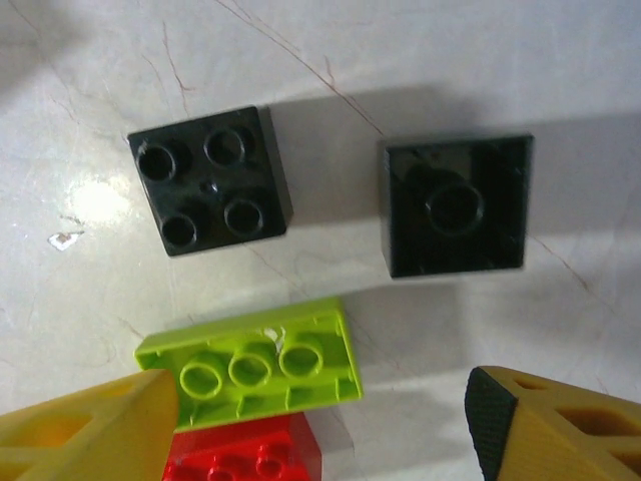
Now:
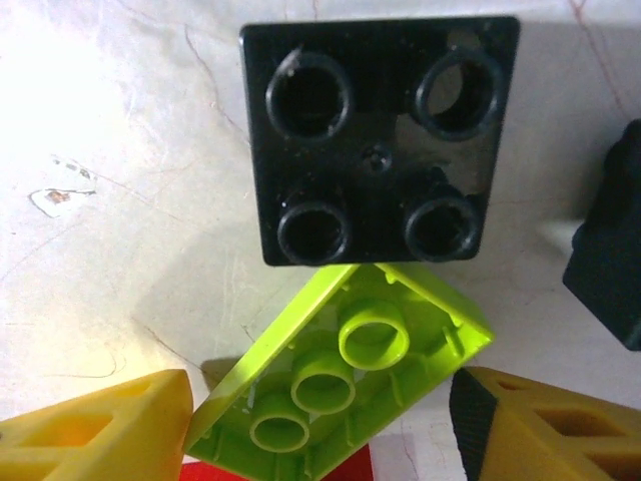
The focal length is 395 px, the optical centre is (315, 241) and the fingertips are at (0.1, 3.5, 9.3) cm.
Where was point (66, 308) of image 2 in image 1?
[74, 313]
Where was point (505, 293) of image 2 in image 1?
[360, 270]
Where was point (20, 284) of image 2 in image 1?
[45, 299]
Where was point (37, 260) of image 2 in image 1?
[54, 281]
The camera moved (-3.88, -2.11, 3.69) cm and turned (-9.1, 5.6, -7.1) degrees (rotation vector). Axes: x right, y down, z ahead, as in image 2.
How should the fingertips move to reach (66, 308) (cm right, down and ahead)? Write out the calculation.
Match in image 1: (74, 313)
Lens distortion: small
With the camera's turn undone = (74, 313) rotated by (9.1, -5.6, 7.1) degrees = (17, 218)
Disparity in y = 218 - 308 = -90 px
Pixels from centre = 218 - 241 = -23 px
Depth = (focal length * move down - pixels from centre * move ahead) / disparity = (395 * (-2.11) - (-23) * 3.69) / (-90) = (-833.45 - (-84.87)) / (-90) = -748.58 / (-90) = 8.3 cm
Right of the camera = (x - centre x) * depth / focal length = (66 - 315) * 8.3 / 395 = -5.2 cm
Down from the camera = (y - centre y) * depth / focal length = (308 - 241) * 8.3 / 395 = 1.4 cm
Offset = (right, down, depth) - fingertips = (-5.2, 1.4, 8.3) - (0.1, 3.5, 9.3) = (-5.3, -2.1, -1.0) cm
If I closed now, would that point be between the fingertips? no
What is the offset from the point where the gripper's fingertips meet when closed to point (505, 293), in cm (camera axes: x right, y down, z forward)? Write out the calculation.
Match in image 1: (360, 270)
Lens distortion: small
With the camera's turn undone = (360, 270) rotated by (9.1, -5.6, 7.1) degrees = (321, 210)
Disparity in x = 321 - 505 = -184 px
Pixels from centre = 321 - 315 = 6 px
Depth = (focal length * move right - pixels from centre * move ahead) / disparity = (395 * (-3.88) - 6 * 3.69) / (-184) = (-1532.6 - 22.14) / (-184) = -1554.74 / (-184) = 8.4 cm
Right of the camera = (x - centre x) * depth / focal length = (505 - 315) * 8.4 / 395 = 4.0 cm
Down from the camera = (y - centre y) * depth / focal length = (293 - 241) * 8.4 / 395 = 1.1 cm
Offset = (right, down, depth) - fingertips = (4.0, 1.1, 8.4) - (0.1, 3.5, 9.3) = (3.9, -2.4, -0.9) cm
If I closed now, would that point be between the fingertips? no
